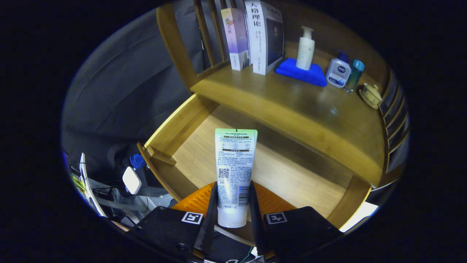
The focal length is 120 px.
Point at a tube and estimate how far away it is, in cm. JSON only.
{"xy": [234, 171], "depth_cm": 11.6}
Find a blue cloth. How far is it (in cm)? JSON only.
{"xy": [303, 75], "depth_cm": 22.1}
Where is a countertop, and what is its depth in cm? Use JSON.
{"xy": [292, 105], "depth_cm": 19.6}
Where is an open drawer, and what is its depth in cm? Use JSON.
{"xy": [189, 146], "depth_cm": 31.3}
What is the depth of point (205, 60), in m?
0.63
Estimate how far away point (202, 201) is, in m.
0.09
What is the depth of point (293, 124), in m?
0.18
